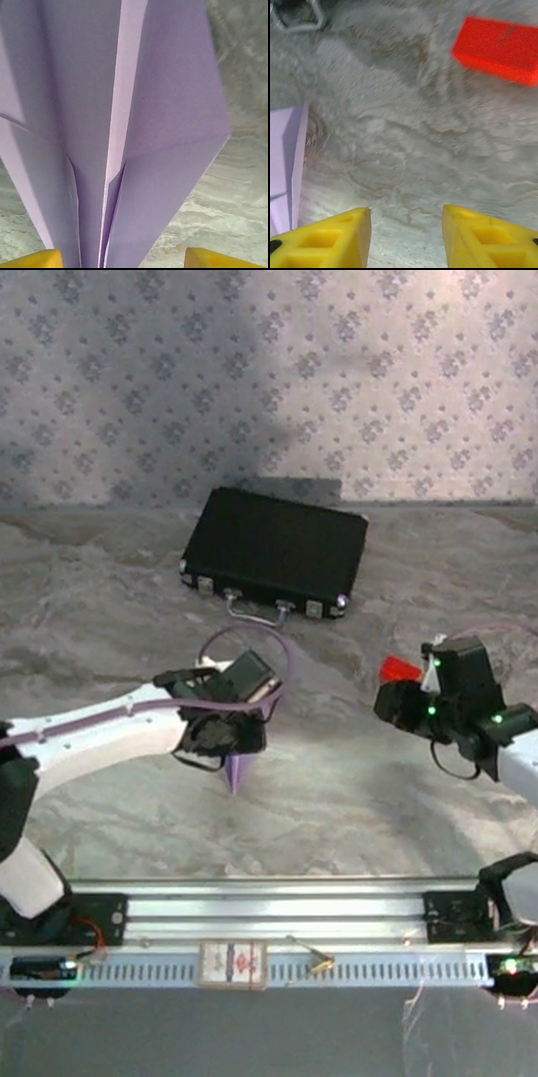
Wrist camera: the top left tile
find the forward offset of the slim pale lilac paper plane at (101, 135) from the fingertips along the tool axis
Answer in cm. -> Approx. 4.0 centimeters.
